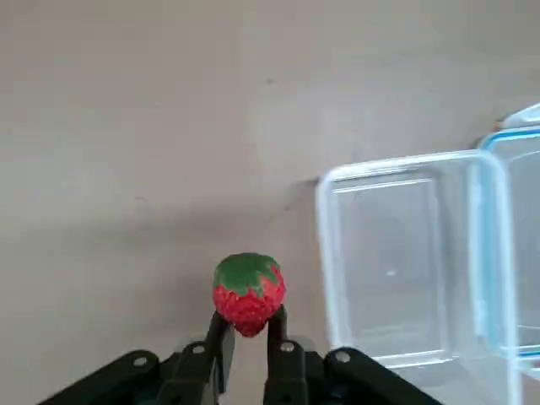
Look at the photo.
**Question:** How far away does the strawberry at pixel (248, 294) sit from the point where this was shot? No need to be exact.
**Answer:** about 13 cm

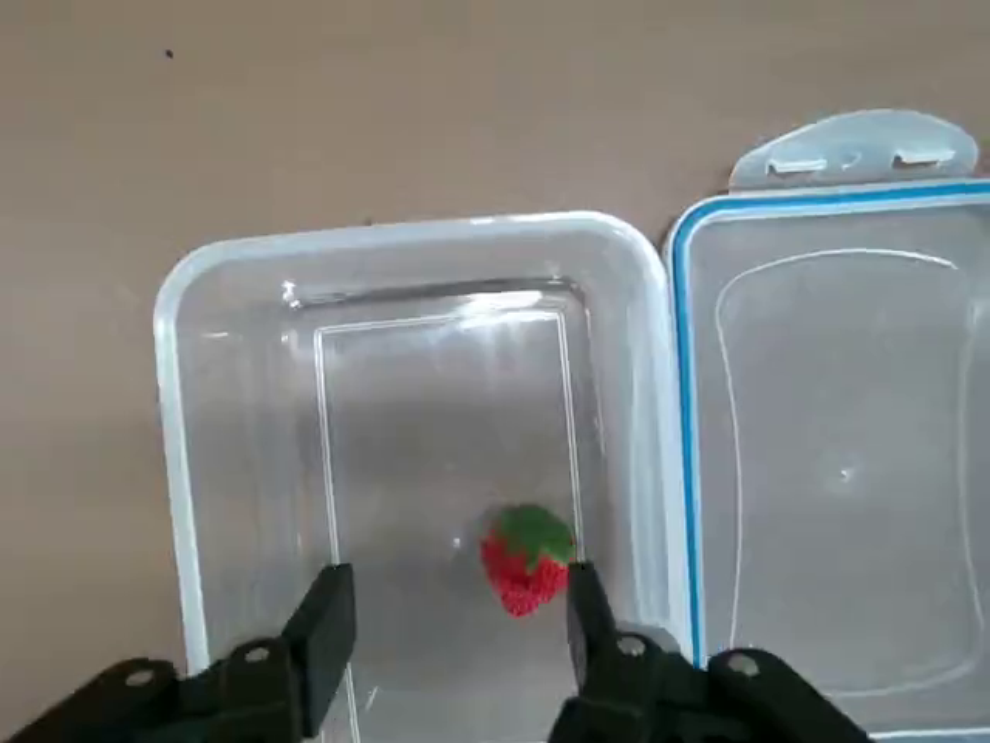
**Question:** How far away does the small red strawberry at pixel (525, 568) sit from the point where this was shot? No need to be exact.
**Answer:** about 20 cm

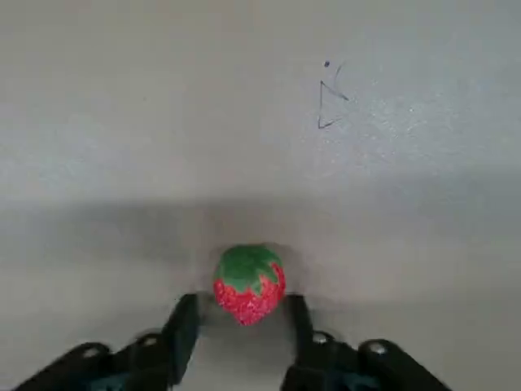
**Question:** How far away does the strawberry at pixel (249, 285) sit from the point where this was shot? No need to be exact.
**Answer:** about 13 cm

